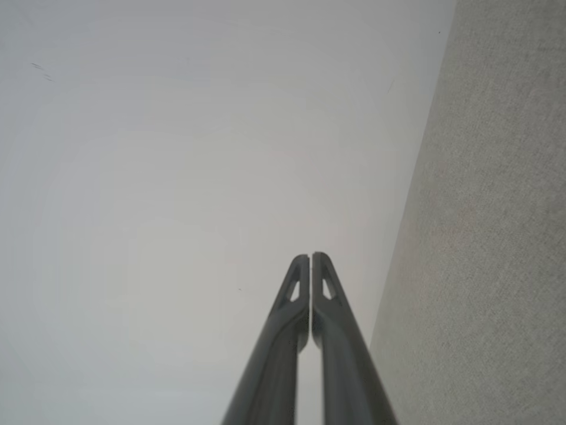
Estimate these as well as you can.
What's the distance from my viewpoint to the spot at (x=505, y=344) (centimetres)?
About 18.6 centimetres
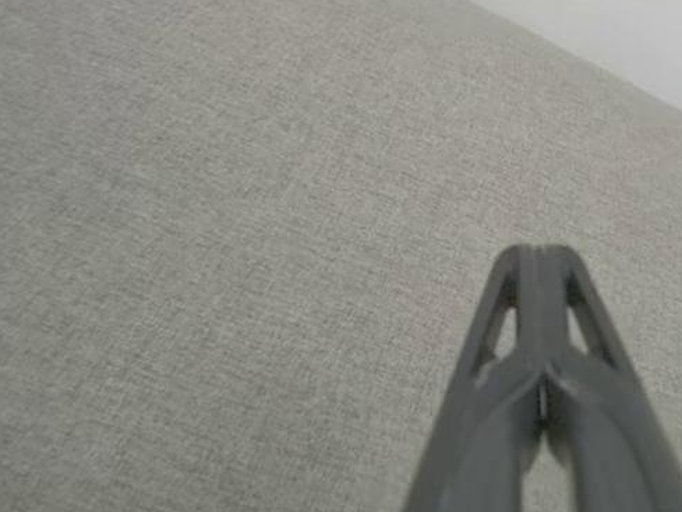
What's the distance from my viewpoint to the spot at (x=166, y=434) (centimetres)?
About 20.2 centimetres
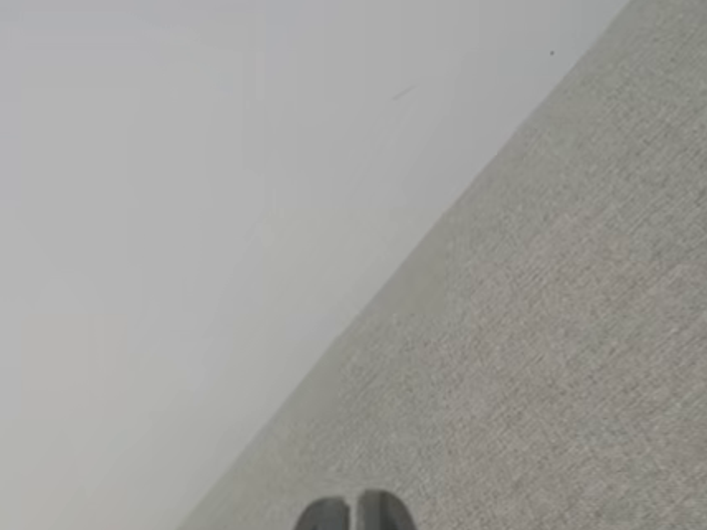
What's the distance from my viewpoint to the spot at (x=527, y=357) (centimetres)?
About 27.2 centimetres
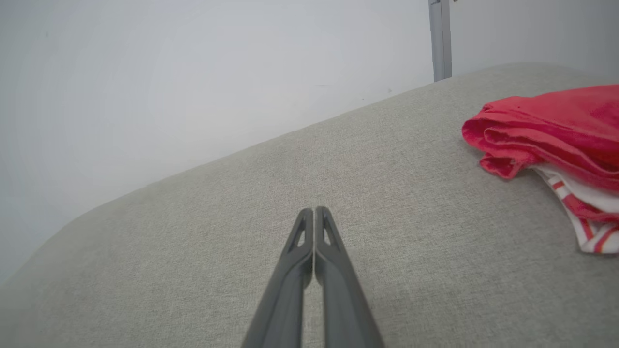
What's the distance from my viewpoint to the spot at (x=561, y=292) (centimetres)?
About 12.8 centimetres
